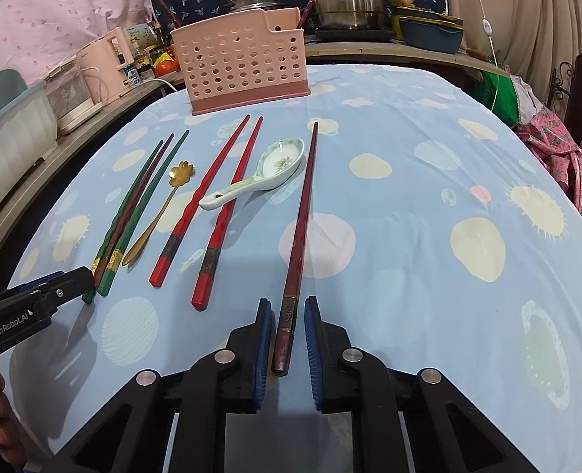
<question>What's the depth to the point at (90,300) (cm)?</question>
<answer>~14.5cm</answer>
<question>What's the depth to the point at (464,115) (cm)?</question>
<answer>~25.8cm</answer>
<question>What's the depth to the point at (132,308) (cm)?</question>
<answer>~13.9cm</answer>
<question>What's the depth to the point at (489,122) (cm)?</question>
<answer>~24.9cm</answer>
<question>What's the depth to the point at (276,336) (cm)?</question>
<answer>~11.9cm</answer>
<question>What's the depth to the point at (127,337) (cm)?</question>
<answer>~12.5cm</answer>
<question>How far is the point at (419,94) from me, looking through this camera (cm)?</question>
<answer>~31.5cm</answer>
<question>What is the distance between the point at (464,115) and the point at (90,300), measured point to point (cm)?</question>
<answer>~44.9cm</answer>
